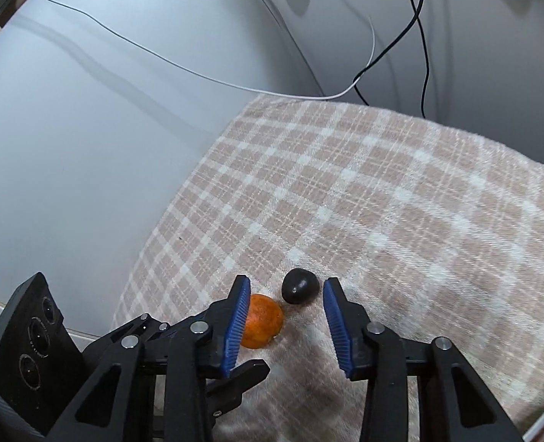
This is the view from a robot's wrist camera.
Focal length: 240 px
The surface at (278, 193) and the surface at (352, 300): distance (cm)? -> 11.2 centimeters
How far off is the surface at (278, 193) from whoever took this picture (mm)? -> 208 millimeters
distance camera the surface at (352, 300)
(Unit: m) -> 0.138 meters
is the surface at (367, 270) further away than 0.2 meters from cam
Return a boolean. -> False
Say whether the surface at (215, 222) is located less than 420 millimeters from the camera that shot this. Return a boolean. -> True
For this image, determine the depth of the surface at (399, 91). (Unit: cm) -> 29.1 centimeters
